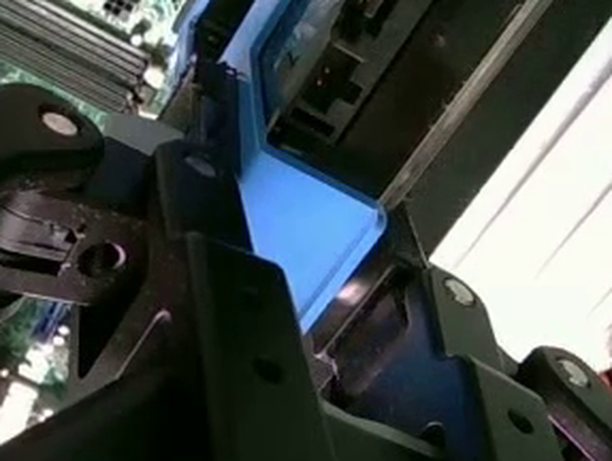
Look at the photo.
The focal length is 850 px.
Of the pair the spot at pixel (246,282) and the spot at pixel (606,451), the one farther out is the spot at pixel (606,451).
Of the pair the spot at pixel (408,282) and the spot at pixel (116,363), the one farther out is the spot at pixel (408,282).
Of the pair the spot at pixel (363,293) and the spot at pixel (480,210), the one farther out is the spot at pixel (480,210).
